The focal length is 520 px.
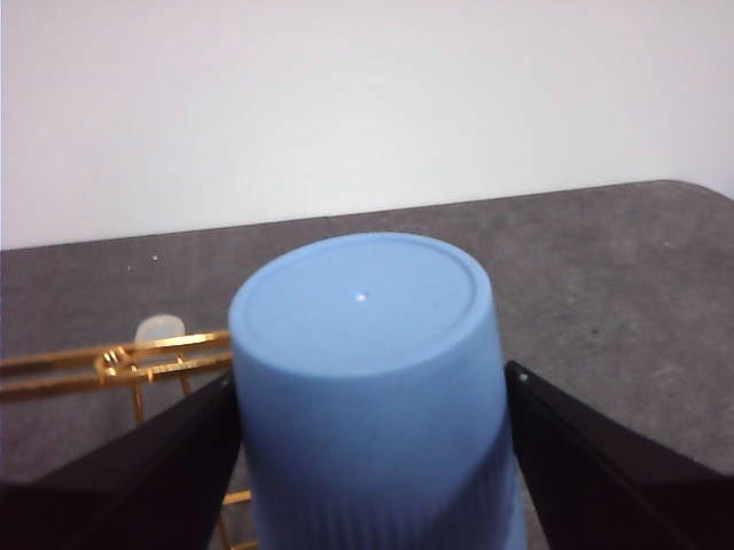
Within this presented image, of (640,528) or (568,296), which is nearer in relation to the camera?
(640,528)

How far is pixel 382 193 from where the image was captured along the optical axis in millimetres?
664

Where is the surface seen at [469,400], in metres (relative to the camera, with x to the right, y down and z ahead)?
(0.018, 0.024, 0.101)

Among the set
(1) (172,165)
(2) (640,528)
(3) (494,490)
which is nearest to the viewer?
(2) (640,528)

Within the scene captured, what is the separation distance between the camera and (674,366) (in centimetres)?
45.4

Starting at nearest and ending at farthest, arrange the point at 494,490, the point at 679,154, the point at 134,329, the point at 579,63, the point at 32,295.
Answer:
the point at 494,490, the point at 134,329, the point at 32,295, the point at 579,63, the point at 679,154

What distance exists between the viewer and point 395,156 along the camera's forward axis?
25.22 inches

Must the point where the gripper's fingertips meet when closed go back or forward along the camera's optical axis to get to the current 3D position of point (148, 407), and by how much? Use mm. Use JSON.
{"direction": "forward", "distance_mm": 266}

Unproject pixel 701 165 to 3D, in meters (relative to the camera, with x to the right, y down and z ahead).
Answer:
(0.477, -0.162, 0.766)

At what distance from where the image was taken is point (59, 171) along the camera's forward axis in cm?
55.0

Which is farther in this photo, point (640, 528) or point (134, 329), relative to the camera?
point (134, 329)

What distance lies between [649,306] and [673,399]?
133 millimetres

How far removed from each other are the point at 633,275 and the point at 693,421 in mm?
214

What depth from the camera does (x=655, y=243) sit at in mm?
645

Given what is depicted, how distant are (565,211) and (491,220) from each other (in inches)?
4.48

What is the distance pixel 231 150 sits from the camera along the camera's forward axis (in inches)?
23.04

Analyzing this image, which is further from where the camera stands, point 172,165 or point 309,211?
point 309,211

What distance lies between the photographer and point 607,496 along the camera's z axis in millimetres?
86

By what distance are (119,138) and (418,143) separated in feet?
1.091

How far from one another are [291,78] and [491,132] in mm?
256

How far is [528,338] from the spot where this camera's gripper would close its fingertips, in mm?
376

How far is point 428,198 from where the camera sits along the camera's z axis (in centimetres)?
68.6

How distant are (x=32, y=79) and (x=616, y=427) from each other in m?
0.591

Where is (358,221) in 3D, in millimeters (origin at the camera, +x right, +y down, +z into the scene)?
(-22, -70, 673)

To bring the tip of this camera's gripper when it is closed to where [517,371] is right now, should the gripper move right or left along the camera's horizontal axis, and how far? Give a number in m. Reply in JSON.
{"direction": "right", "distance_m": 0.034}

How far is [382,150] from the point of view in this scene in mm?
633

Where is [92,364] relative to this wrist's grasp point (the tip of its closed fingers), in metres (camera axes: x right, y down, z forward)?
(-0.101, 0.005, 0.054)
